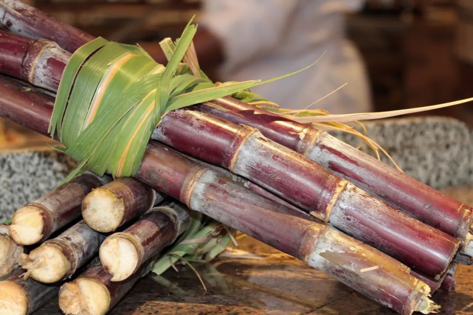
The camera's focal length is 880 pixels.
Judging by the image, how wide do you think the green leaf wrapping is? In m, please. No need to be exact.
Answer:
0.10
